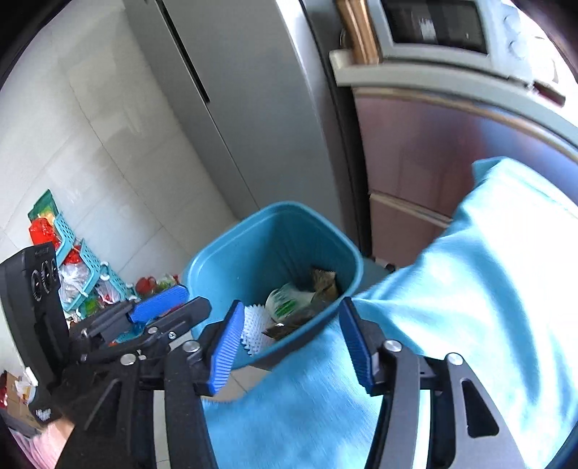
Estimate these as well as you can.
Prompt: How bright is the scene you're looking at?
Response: Well lit, brightest at the right.

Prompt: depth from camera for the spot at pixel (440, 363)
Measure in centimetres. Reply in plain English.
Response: Somewhere near 6.4 cm.

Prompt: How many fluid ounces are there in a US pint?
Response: There are 16 US fluid ounces in a US pint.

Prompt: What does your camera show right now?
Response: My gripper is in a kitchen beside a surface draped in light blue cloth, with a blue tub holding a few crumpled items below, a tall grey appliance behind it and a microwave on a counter.

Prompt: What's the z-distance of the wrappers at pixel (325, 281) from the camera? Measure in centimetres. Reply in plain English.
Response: It's roughly 32.9 cm from the lens.

